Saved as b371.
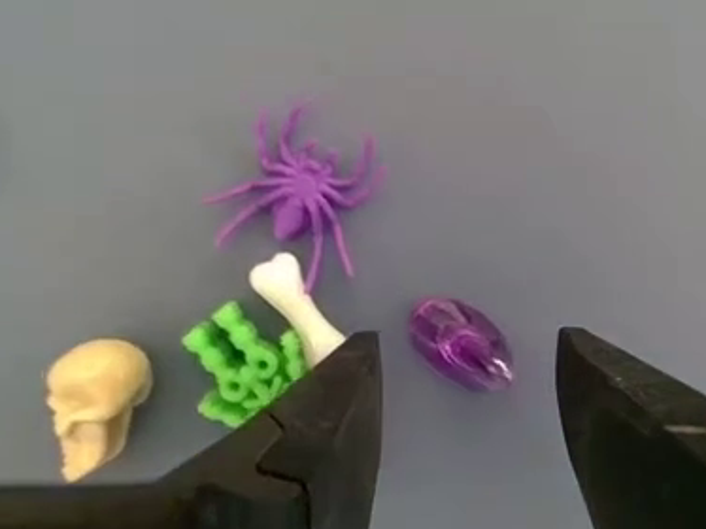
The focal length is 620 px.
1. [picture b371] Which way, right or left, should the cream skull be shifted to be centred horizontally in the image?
right
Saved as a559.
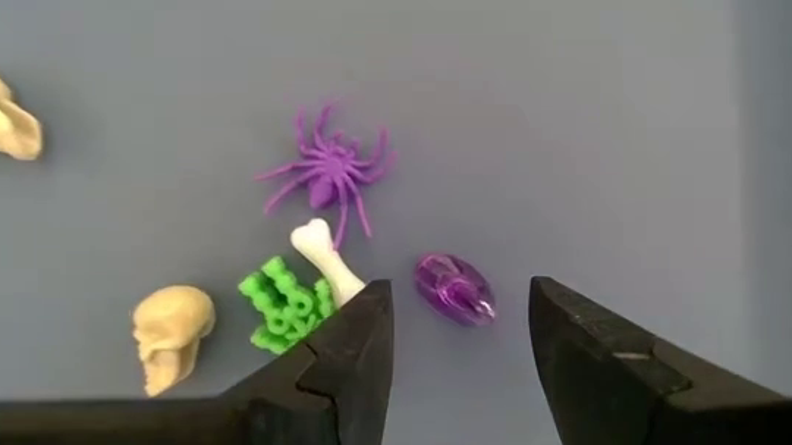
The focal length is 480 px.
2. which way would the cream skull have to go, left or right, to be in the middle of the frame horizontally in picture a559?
right
